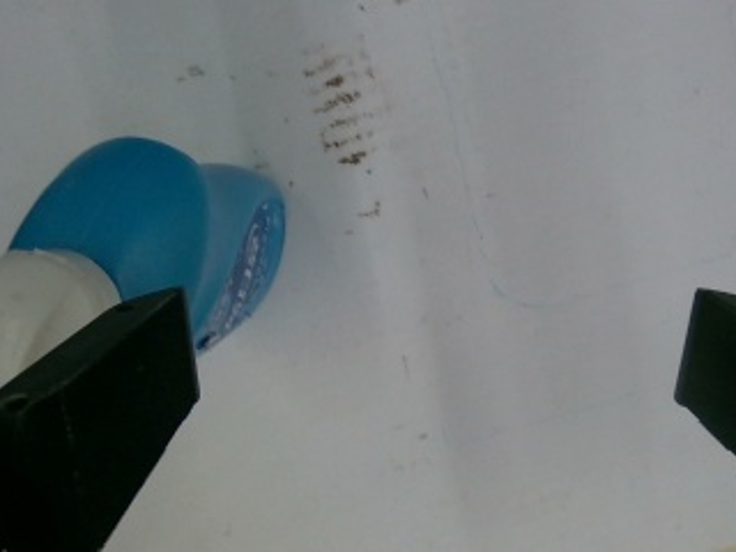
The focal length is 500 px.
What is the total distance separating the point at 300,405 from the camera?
1.028 feet

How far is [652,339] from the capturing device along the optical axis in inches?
12.23

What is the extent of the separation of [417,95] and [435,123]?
0.02 metres

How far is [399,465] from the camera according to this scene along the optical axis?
12.53 inches

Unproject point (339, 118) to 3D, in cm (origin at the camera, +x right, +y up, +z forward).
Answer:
(-1.7, 9.3, 29.5)

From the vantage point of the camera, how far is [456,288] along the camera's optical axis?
12.06 inches

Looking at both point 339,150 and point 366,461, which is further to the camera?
point 366,461

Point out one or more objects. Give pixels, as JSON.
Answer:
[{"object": "white cap", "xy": [10, 316]}]

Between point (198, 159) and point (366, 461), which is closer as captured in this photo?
point (198, 159)

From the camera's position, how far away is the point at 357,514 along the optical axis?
32.1cm

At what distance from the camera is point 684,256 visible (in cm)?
30.5

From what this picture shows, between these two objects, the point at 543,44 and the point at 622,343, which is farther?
the point at 622,343

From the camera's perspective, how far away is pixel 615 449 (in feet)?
1.04

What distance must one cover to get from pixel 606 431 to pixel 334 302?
19.5 centimetres

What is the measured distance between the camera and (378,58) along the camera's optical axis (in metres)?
0.29

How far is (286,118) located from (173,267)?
171 millimetres

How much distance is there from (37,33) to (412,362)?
11.38 inches

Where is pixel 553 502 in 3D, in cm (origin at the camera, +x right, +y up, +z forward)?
(12.2, -14.9, 32.2)
